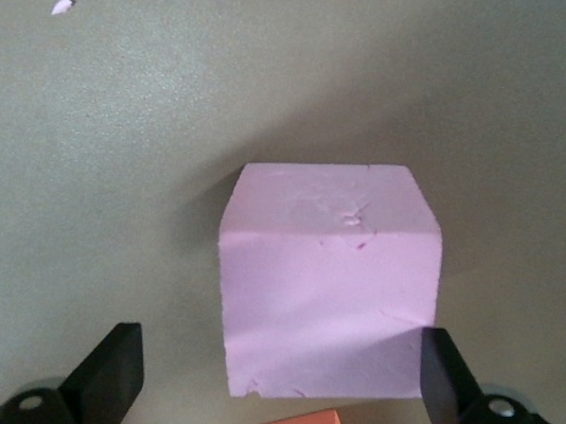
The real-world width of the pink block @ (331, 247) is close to 6.3 cm.
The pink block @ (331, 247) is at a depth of 13.4 cm.
